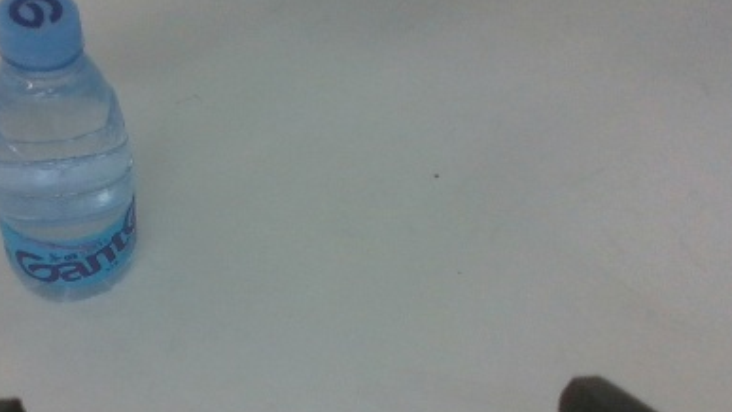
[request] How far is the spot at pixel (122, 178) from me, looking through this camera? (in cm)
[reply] 37.1 cm
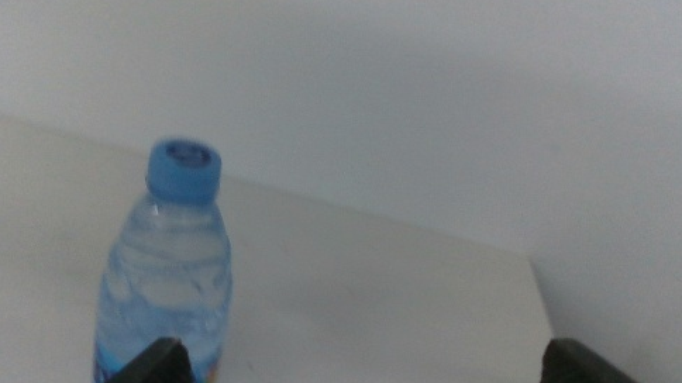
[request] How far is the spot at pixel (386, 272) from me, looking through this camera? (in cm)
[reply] 52.3 cm
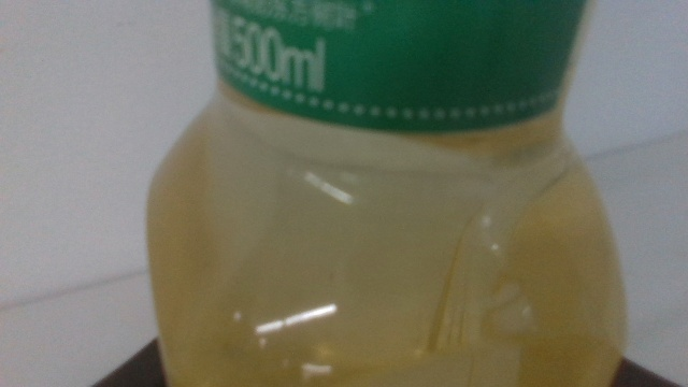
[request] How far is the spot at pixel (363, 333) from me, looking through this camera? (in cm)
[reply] 18.4 cm
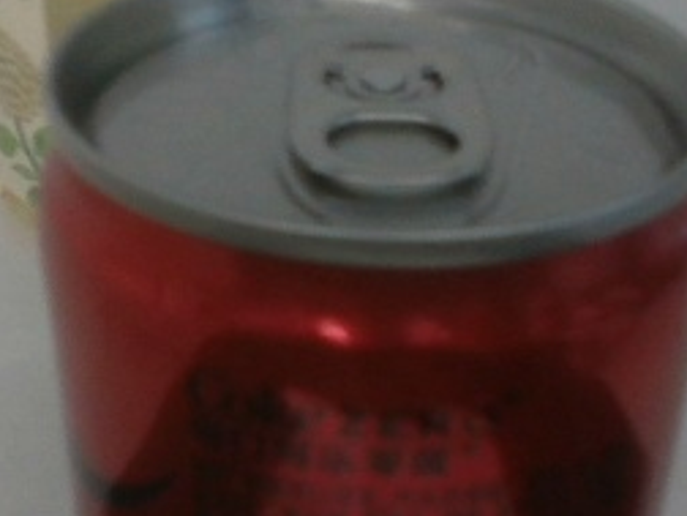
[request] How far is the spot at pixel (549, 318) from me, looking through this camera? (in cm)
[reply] 13.3 cm
